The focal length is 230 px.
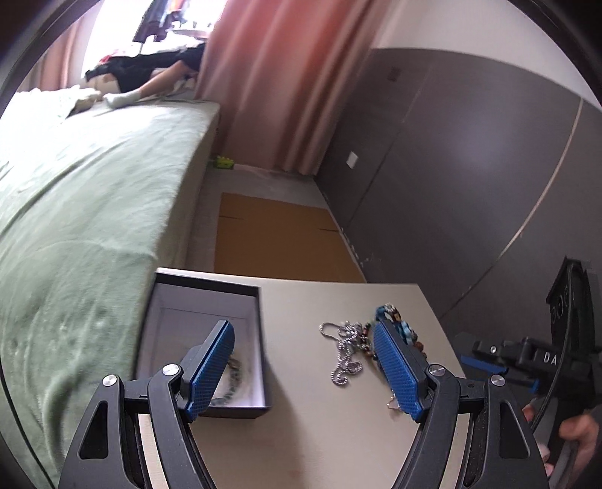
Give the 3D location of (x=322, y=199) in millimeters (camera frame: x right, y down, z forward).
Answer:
(136, -424, 1561)

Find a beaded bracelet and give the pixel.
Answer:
(233, 380)

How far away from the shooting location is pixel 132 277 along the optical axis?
0.226m

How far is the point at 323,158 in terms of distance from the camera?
5.235 feet

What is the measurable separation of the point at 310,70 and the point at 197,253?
1260mm

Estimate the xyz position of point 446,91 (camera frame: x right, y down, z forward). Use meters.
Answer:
(0.591, -0.698, 0.623)

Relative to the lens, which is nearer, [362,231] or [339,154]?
[362,231]

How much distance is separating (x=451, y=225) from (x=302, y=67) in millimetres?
1221

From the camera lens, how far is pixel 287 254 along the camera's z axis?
1.034 m

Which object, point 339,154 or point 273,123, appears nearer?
point 273,123

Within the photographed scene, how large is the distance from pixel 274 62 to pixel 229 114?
0.450 m

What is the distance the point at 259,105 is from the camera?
1190 millimetres

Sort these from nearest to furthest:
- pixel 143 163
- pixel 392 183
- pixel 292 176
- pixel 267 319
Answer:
1. pixel 267 319
2. pixel 143 163
3. pixel 392 183
4. pixel 292 176

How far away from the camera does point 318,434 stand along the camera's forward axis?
0.180m

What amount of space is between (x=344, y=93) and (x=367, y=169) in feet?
2.156

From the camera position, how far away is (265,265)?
941mm

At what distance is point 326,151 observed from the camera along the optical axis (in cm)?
156.1

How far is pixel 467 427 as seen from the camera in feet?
0.694
